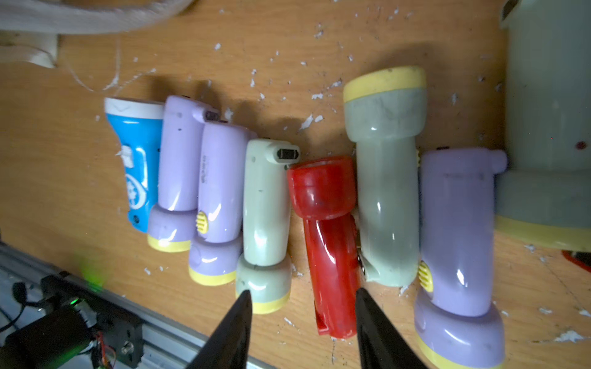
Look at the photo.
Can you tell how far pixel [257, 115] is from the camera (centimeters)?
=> 17.4 centimeters
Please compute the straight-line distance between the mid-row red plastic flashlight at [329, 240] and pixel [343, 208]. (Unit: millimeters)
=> 21 millimeters
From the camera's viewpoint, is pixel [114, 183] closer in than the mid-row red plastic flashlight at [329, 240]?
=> nope
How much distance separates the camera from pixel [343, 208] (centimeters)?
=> 12.8 centimeters
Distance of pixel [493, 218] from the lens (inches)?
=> 4.4 inches
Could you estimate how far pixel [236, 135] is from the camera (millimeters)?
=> 145 millimeters
